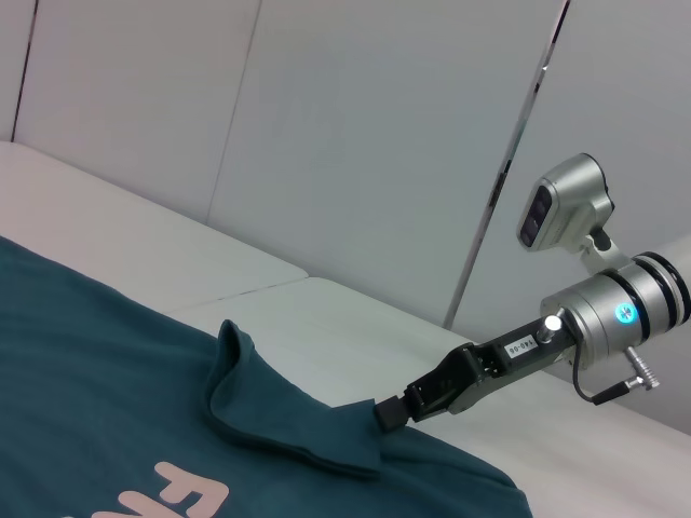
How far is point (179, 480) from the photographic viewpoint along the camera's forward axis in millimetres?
373

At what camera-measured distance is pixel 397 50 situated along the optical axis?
803 millimetres

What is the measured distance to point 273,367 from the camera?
1.836 feet

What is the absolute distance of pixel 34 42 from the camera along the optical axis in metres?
1.024

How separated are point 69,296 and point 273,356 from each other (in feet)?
0.584

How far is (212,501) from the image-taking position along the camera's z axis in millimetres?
363

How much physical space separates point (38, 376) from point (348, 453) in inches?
8.15

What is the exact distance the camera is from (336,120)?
2.774ft

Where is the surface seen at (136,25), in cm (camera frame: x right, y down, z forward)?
(-28.8, -34.0, 94.7)

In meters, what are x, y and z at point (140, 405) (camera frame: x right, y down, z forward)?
(-0.129, 0.093, 0.433)

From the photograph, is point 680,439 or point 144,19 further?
point 144,19

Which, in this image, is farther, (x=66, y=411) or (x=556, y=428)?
(x=556, y=428)

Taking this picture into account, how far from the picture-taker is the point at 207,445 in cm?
41.3

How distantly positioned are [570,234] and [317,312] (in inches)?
11.96

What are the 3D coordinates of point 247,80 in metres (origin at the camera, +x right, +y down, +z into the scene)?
(-0.122, -0.247, 0.889)

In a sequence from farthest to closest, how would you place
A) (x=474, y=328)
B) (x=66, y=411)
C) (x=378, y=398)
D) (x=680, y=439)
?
(x=474, y=328) > (x=680, y=439) > (x=378, y=398) > (x=66, y=411)

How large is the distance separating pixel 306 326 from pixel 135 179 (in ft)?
1.477

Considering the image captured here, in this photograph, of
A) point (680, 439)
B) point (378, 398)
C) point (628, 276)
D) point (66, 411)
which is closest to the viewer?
point (66, 411)

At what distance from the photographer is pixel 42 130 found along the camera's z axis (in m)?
1.041

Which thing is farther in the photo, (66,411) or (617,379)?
(617,379)

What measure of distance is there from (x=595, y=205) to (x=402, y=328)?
1.034 feet

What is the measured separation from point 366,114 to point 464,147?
13.2 cm

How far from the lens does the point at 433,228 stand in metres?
0.813
